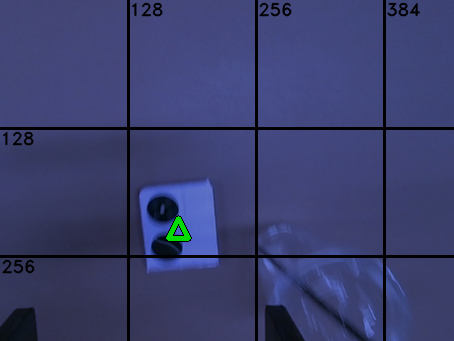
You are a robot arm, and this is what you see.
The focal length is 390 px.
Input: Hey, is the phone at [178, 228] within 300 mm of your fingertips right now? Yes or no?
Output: Yes
